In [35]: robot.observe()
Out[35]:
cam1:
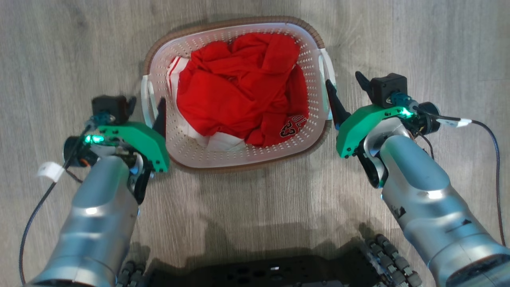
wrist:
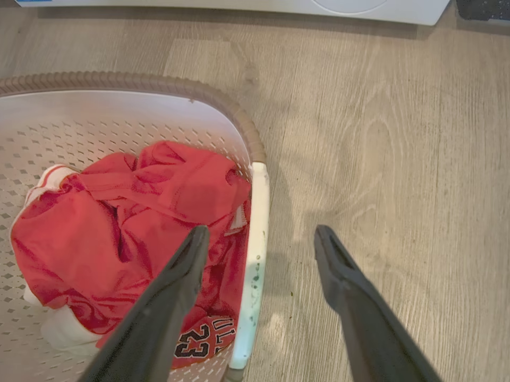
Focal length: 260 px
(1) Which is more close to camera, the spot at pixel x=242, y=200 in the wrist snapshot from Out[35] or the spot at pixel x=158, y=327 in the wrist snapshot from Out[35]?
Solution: The spot at pixel x=158, y=327 in the wrist snapshot from Out[35], it seems.
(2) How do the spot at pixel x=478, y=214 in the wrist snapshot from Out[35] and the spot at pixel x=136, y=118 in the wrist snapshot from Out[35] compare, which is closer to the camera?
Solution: Looks like the spot at pixel x=136, y=118 in the wrist snapshot from Out[35].
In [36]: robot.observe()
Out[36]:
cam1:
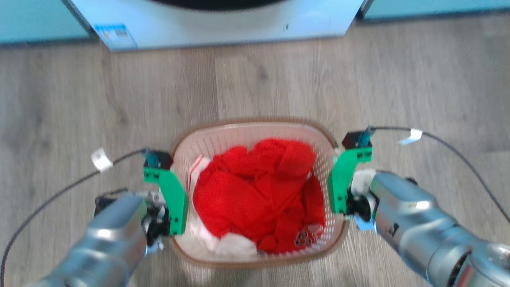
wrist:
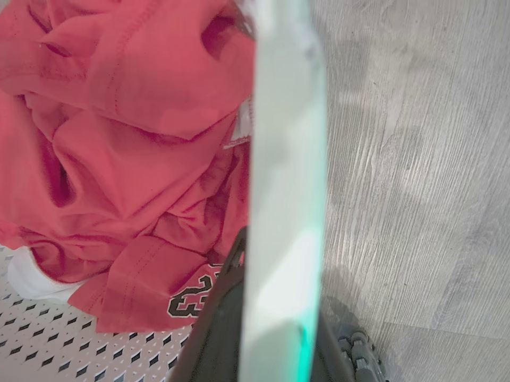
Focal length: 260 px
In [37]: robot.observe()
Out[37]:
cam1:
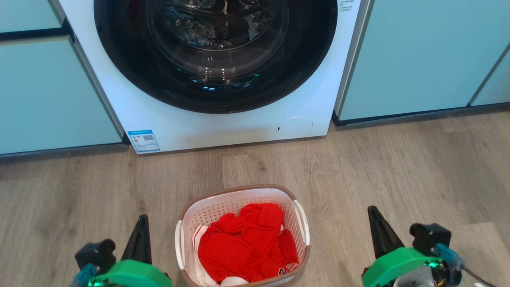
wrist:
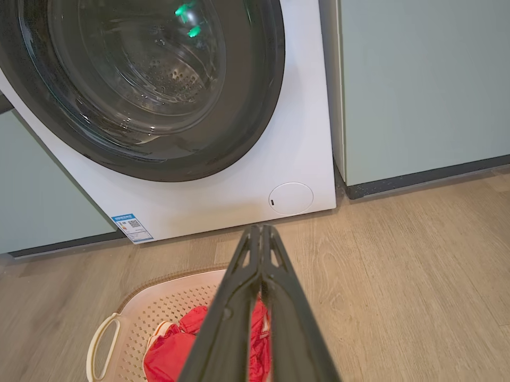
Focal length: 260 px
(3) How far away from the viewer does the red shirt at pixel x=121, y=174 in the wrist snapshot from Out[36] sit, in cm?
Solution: It's 14.7 cm away.
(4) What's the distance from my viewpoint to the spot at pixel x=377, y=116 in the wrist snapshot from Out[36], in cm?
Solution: The camera is 30.3 cm from the spot at pixel x=377, y=116 in the wrist snapshot from Out[36].
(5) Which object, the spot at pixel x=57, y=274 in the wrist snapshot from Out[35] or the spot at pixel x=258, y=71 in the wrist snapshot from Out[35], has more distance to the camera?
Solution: It would be the spot at pixel x=258, y=71 in the wrist snapshot from Out[35].
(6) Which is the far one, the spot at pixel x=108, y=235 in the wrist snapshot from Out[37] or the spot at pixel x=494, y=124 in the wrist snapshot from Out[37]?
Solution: I think the spot at pixel x=108, y=235 in the wrist snapshot from Out[37].
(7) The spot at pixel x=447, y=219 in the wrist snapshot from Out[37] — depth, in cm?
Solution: 61.3 cm, roughly.
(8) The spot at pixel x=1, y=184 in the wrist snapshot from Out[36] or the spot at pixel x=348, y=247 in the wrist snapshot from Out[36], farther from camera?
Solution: That would be the spot at pixel x=348, y=247 in the wrist snapshot from Out[36].
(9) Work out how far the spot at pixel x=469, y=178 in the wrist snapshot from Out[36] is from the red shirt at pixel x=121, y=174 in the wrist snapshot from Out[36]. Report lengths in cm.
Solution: 36.4 cm or so.
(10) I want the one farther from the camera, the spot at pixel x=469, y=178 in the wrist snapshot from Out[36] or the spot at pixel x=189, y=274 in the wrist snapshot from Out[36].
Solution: It's the spot at pixel x=469, y=178 in the wrist snapshot from Out[36].
